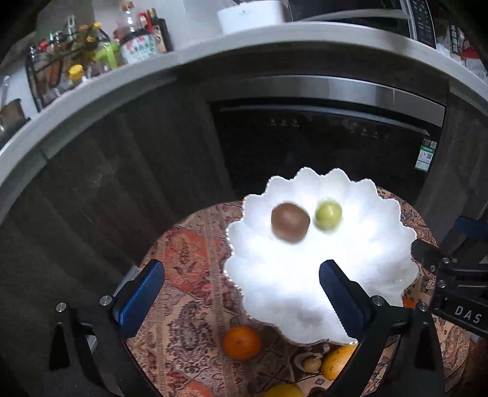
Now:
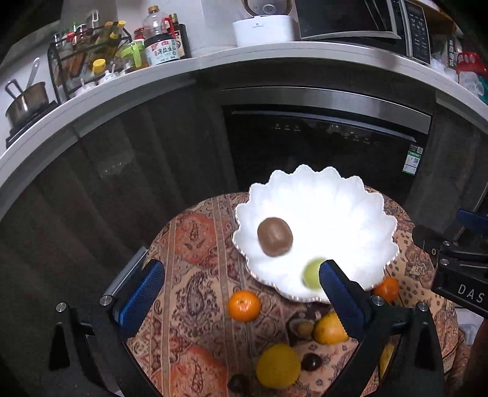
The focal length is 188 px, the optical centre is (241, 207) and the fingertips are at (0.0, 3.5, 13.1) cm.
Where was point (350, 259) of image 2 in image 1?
[363, 276]
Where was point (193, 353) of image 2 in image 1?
[191, 389]
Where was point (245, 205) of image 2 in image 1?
[239, 222]
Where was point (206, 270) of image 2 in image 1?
[198, 299]
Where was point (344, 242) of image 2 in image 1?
[355, 258]
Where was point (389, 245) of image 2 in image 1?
[406, 262]
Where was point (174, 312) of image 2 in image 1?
[168, 346]
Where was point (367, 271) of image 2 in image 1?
[381, 293]
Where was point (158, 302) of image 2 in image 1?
[150, 334]
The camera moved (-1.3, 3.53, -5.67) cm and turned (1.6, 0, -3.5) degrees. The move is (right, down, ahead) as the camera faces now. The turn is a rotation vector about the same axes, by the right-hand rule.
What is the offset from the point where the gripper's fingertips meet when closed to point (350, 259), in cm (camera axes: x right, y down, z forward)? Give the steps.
Same point in image 1: (363, 276)
Lens distortion: too large to triangulate
Estimated depth ≈ 28.0 cm
Right of the camera ≈ 19.0 cm
Down from the camera ≈ 9.0 cm
From the fingertips = (right, down, depth) - fingertips = (19.0, 9.0, 28.0) - (0.0, 3.5, 13.1) = (19.0, 5.5, 14.9) cm
Between the fingers? no
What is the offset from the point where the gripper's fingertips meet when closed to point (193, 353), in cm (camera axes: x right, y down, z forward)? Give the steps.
Same point in image 1: (191, 389)
Lens distortion: too large to triangulate
Estimated depth ≈ 20.9 cm
Right of the camera ≈ -7.2 cm
Down from the camera ≈ 21.6 cm
From the fingertips = (right, down, depth) - fingertips = (-7.2, 21.6, 20.9) - (0.0, 3.5, 13.1) = (-7.2, 18.1, 7.8) cm
Between the fingers? no
